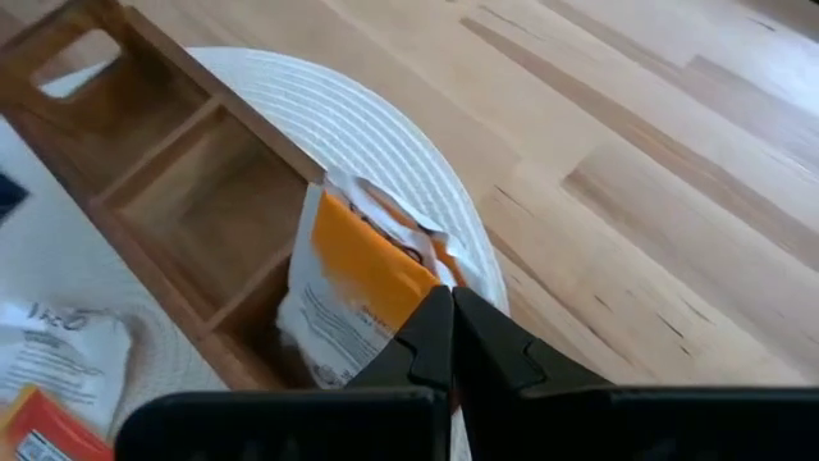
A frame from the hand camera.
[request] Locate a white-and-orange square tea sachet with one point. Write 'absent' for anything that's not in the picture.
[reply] column 352, row 288
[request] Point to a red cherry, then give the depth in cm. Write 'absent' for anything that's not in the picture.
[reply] absent
